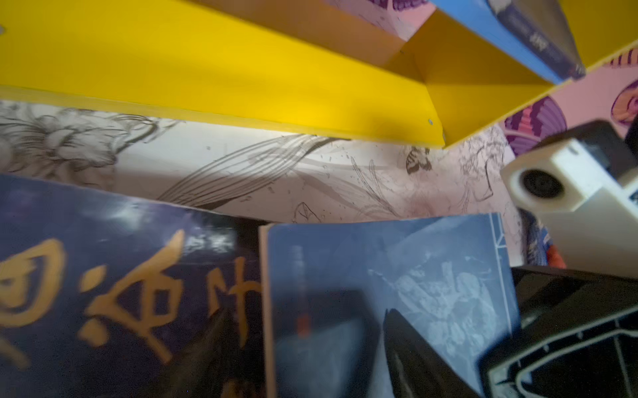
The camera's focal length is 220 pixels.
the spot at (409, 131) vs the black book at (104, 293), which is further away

The more distant is the spot at (409, 131).

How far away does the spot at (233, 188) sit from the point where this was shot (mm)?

175 millimetres.

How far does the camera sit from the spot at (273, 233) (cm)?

I'd say 8.5 centimetres.

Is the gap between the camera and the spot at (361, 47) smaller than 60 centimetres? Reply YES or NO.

YES

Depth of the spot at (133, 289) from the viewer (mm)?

Estimated at 86 millimetres.

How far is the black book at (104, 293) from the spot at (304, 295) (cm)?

Around 7.3 centimetres, point to point.

